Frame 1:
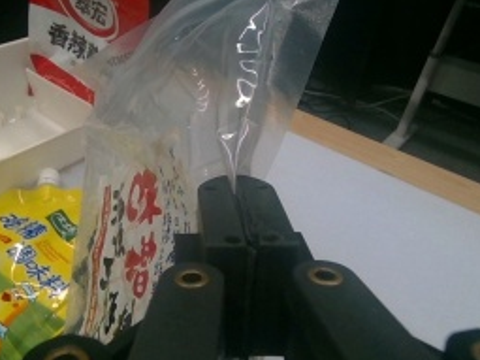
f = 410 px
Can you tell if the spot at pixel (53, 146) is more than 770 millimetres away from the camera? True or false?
false

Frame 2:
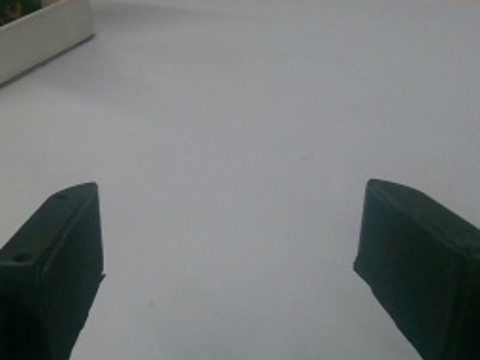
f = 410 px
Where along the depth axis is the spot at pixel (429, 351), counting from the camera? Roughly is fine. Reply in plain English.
79 millimetres, roughly.

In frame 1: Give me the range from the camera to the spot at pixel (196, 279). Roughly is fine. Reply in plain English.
Estimated at 71 millimetres.

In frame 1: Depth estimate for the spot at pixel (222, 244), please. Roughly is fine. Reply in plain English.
Roughly 79 millimetres.

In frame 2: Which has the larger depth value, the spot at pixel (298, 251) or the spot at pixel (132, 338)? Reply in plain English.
That would be the spot at pixel (298, 251).

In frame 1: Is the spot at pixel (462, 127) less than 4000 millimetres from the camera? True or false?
true

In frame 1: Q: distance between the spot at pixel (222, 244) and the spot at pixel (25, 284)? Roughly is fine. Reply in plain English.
Around 271 millimetres, point to point.

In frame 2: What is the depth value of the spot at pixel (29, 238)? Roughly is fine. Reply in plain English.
I'd say 70 millimetres.

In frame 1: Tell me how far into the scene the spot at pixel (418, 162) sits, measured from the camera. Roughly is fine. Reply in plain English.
549 millimetres from the camera.

